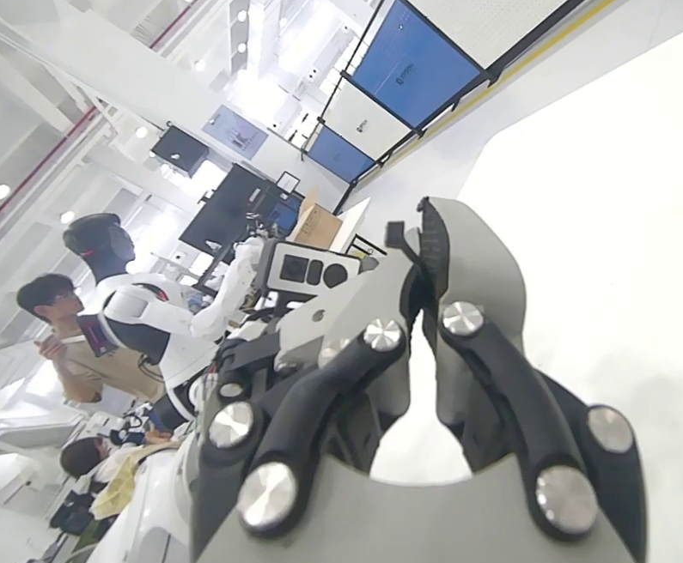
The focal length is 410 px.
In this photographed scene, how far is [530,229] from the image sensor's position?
16.19 inches

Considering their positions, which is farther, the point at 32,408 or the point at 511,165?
the point at 32,408

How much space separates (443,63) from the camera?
2884 millimetres

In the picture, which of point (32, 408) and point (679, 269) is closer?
point (679, 269)

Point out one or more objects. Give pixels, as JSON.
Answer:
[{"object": "zip tie", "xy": [394, 232]}]

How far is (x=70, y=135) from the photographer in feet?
17.618

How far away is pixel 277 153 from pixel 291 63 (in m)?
1.618

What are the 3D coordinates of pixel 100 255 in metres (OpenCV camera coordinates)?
(-0.934, -0.126, 1.812)

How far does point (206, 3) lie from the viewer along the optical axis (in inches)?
203.78

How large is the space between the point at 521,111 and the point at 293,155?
3914 mm

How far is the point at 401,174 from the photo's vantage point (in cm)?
374.0

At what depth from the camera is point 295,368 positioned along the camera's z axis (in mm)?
168

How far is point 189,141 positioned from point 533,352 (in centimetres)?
572.2

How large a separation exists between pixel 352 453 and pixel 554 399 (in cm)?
4.3

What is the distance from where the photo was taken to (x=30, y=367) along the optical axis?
6067mm

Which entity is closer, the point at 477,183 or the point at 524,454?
the point at 524,454

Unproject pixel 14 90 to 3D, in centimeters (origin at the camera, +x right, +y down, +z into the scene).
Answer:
(-333.6, -205.0, 467.8)

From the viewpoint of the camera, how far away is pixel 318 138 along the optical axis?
200.84 inches
